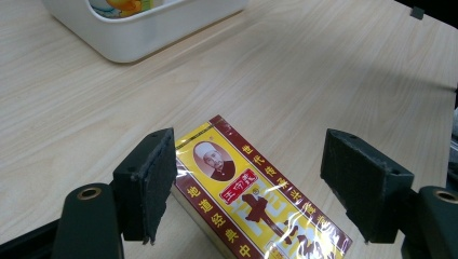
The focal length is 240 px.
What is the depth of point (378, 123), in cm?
24.0
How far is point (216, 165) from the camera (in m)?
0.153
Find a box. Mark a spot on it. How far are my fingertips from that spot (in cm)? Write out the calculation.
Where the fingertips would meet: pixel (249, 145), depth ≈ 11.4 cm
Box: pixel (261, 221), depth ≈ 13.7 cm
Ahead = object depth − fingertip depth = 13.7 − 11.4 = 2.3 cm
Right of the fingertips ≈ 1.0 cm
Down from the fingertips ≈ 4.6 cm
Distance = √(ahead² + right² + down²) = √(2.3² + 1.0² + 4.6²) = 5.2 cm
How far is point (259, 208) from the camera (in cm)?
14.1
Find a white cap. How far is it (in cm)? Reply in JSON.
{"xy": [204, 148], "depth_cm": 15.9}
